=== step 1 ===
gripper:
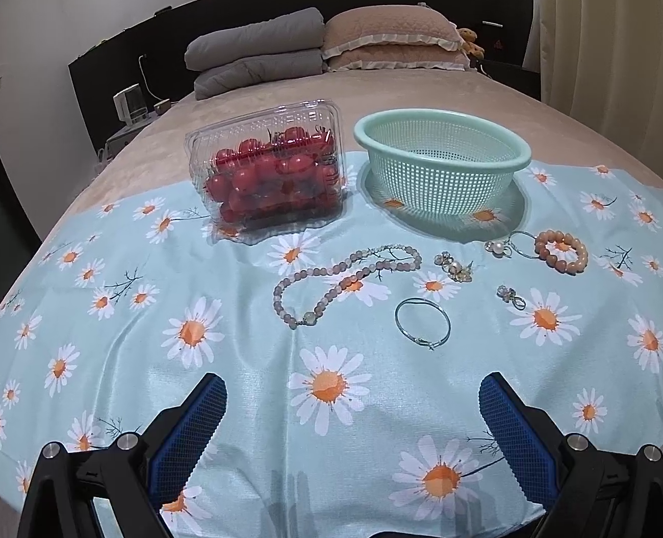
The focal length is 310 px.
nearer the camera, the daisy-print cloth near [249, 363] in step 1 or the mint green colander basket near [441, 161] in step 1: the daisy-print cloth
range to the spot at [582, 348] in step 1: 18.7 centimetres
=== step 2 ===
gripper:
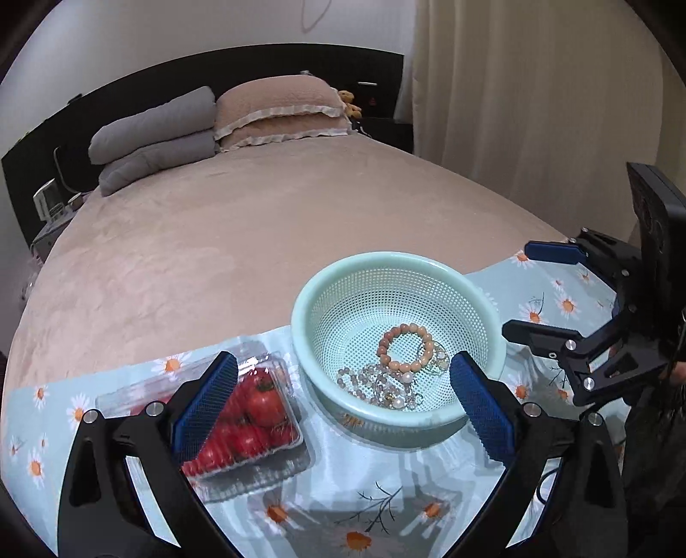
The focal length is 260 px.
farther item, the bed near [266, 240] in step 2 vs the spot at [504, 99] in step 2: the spot at [504, 99] in step 2
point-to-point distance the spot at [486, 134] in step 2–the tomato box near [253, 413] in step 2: 149.6 centimetres
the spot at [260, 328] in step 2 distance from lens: 30.9 centimetres
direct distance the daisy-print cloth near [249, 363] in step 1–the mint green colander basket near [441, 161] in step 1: 23.0 centimetres
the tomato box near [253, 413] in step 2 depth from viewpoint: 15.9 centimetres
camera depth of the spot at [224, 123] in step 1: 29.3 centimetres
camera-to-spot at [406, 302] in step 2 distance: 34.0 centimetres
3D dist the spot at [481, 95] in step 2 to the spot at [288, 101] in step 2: 100.6 centimetres
